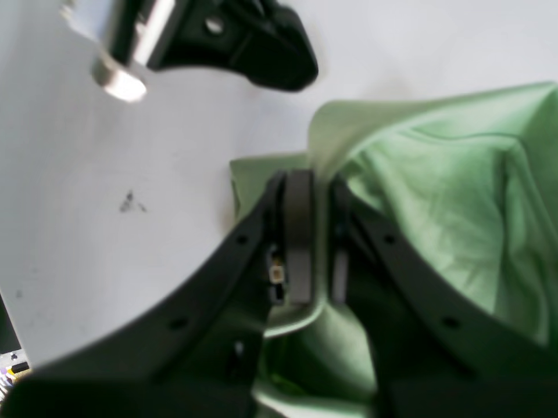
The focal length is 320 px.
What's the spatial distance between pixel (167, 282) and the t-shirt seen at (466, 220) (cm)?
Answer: 18.3 cm
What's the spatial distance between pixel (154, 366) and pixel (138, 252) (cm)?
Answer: 17.6 cm
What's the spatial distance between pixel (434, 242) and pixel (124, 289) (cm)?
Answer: 19.0 cm
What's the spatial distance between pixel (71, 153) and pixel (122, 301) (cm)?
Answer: 10.3 cm
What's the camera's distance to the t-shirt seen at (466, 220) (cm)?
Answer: 16.8 cm
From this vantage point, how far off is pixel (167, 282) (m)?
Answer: 0.209 m
